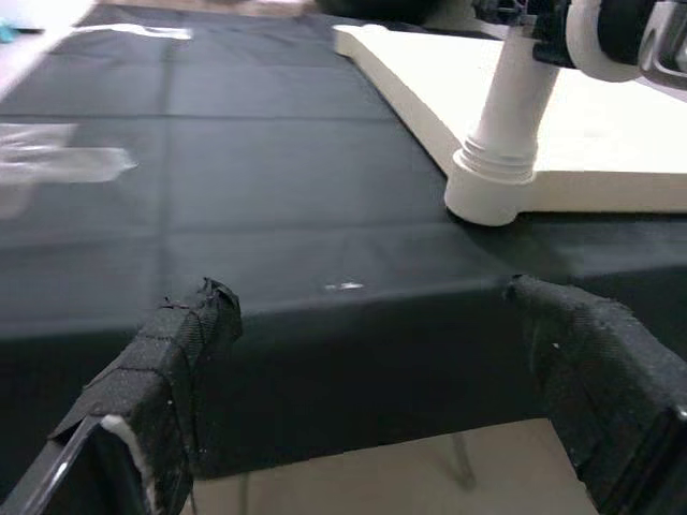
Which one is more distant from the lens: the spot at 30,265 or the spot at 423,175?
The spot at 423,175 is the more distant one.
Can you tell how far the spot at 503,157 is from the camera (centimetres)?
Approximately 27.0 cm.
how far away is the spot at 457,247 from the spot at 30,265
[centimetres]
They're about 25.0 cm apart.
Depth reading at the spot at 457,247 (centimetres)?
I'd say 28.1 cm.
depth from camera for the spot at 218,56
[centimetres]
Close to 62.8 cm.
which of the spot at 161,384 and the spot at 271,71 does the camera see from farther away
the spot at 271,71
